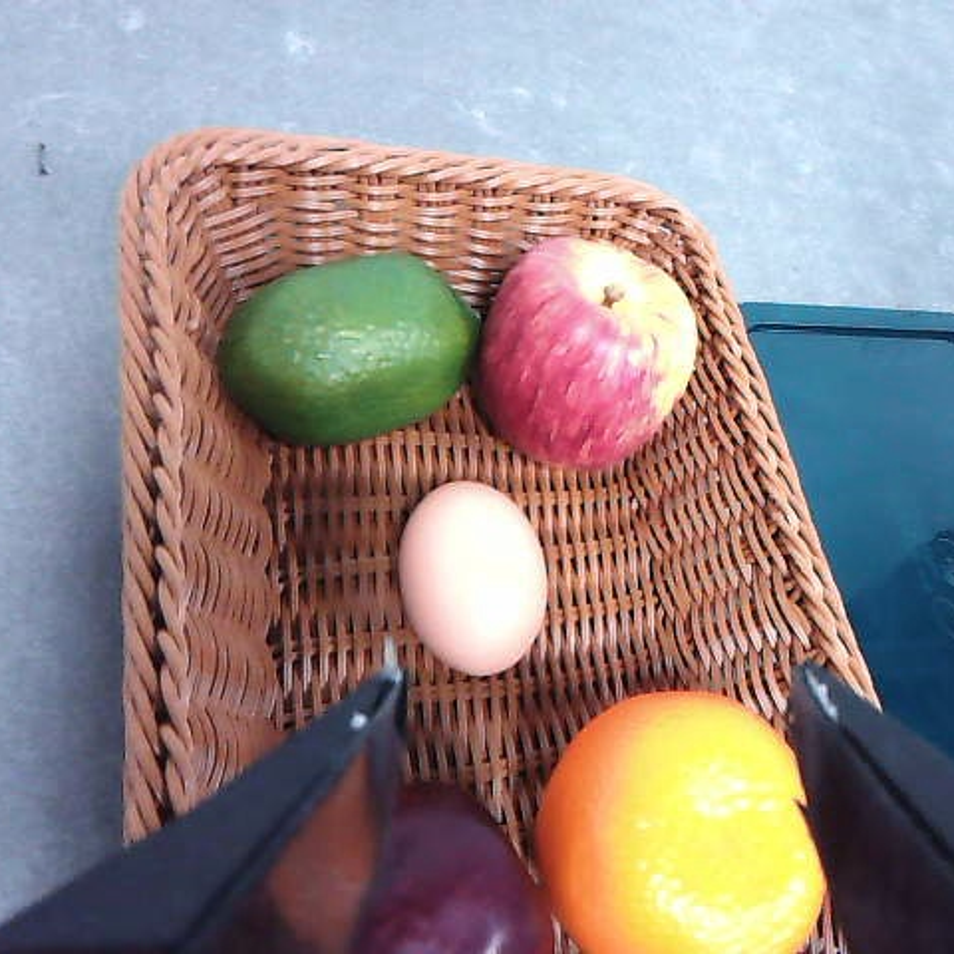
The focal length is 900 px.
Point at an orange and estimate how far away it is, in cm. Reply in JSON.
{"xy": [672, 843], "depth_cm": 22.2}
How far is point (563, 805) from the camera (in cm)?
23.4
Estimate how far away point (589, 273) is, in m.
0.290
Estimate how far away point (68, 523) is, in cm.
27.3
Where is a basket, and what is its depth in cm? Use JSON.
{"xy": [690, 577], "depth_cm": 31.3}
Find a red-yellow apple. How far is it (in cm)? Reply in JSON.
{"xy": [589, 338], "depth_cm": 27.5}
